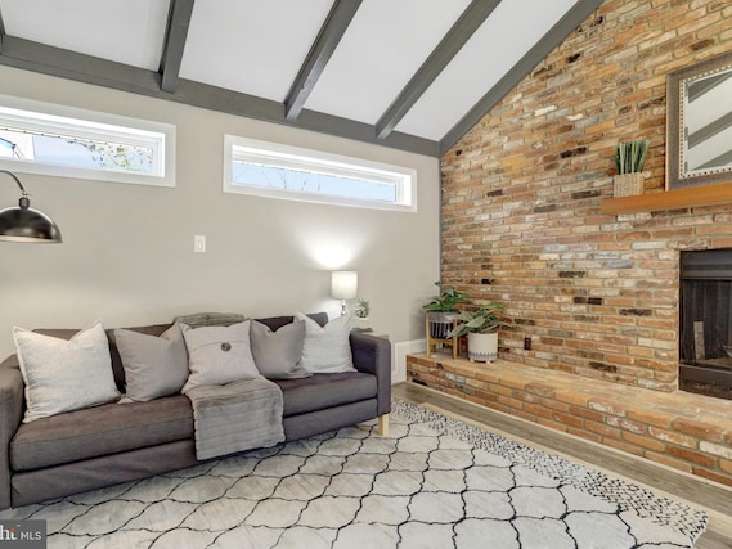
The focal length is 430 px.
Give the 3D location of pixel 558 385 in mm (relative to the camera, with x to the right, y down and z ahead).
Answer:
(1436, 823, 3186)

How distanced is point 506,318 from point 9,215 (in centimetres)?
370

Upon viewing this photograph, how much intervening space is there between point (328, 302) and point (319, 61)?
6.46 ft

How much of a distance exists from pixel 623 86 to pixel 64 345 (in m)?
4.04

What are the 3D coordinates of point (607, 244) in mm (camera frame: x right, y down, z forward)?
(1875, -229, 3316)

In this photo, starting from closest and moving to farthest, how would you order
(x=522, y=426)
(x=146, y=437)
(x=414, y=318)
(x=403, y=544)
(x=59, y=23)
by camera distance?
(x=403, y=544)
(x=146, y=437)
(x=59, y=23)
(x=522, y=426)
(x=414, y=318)

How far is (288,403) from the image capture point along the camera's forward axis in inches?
99.7

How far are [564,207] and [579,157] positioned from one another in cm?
41

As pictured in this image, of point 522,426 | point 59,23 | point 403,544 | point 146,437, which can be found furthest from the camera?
point 522,426

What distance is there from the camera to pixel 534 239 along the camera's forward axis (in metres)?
3.83

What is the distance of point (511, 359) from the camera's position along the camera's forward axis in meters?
4.00

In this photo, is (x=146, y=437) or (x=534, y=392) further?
(x=534, y=392)

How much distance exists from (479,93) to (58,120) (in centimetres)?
344

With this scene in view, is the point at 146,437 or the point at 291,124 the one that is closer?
the point at 146,437

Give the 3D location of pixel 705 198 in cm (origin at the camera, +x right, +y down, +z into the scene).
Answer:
(212, -47, 267)

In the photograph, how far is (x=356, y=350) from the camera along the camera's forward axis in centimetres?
308

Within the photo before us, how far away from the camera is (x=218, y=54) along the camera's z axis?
304cm

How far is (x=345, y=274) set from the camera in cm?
369

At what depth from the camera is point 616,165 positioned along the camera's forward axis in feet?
10.4

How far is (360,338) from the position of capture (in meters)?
3.06

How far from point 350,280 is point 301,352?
37.1 inches

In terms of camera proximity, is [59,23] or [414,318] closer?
[59,23]

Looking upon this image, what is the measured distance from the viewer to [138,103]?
302 cm
